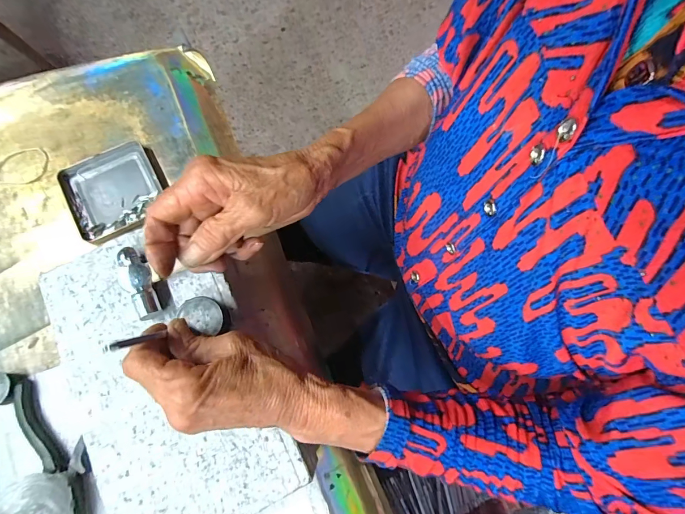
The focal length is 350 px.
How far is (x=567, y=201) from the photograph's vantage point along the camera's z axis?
178mm

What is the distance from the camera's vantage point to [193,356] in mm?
228

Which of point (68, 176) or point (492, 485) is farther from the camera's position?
point (68, 176)

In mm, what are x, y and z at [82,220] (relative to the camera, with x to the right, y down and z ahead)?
(-293, -41, 399)

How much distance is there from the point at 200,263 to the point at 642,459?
27.4cm

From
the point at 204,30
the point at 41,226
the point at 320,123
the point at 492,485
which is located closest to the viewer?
the point at 492,485

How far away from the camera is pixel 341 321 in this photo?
94.5 centimetres

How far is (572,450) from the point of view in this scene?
22.7 centimetres

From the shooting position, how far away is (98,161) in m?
0.415

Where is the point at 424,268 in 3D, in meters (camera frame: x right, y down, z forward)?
(0.080, 0.011, 0.343)

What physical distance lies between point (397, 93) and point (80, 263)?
1.013 ft

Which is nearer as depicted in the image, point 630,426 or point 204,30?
point 630,426

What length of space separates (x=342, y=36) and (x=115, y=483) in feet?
4.205

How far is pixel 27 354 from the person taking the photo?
0.359 metres

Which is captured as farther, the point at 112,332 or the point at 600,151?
the point at 112,332

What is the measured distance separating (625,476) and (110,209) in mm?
501

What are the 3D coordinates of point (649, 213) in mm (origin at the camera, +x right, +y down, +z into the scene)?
(127, -18, 147)

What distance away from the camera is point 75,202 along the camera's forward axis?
40.7 centimetres

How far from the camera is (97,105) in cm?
44.0

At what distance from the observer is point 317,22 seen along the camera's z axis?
1189mm

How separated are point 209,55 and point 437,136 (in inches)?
46.33

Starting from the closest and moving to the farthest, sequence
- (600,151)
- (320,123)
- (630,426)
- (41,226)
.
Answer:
(600,151), (630,426), (41,226), (320,123)

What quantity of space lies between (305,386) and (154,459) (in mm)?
142
